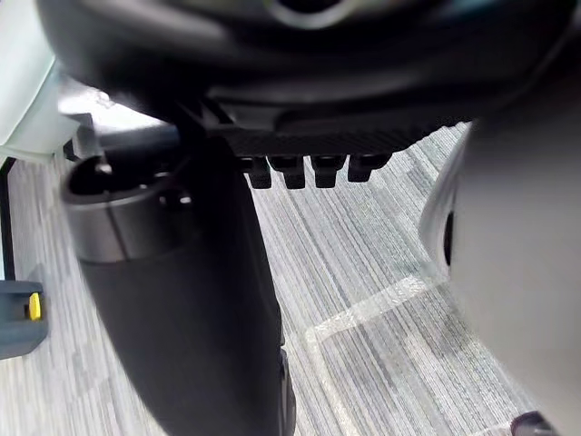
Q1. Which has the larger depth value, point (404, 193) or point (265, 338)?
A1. point (404, 193)

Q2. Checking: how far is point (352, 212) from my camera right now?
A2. 0.618 meters

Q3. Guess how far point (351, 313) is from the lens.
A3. 0.584 meters

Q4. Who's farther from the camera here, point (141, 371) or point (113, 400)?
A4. point (113, 400)

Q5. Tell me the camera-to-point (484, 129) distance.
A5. 0.075 meters

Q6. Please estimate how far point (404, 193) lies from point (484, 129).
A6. 0.528 meters

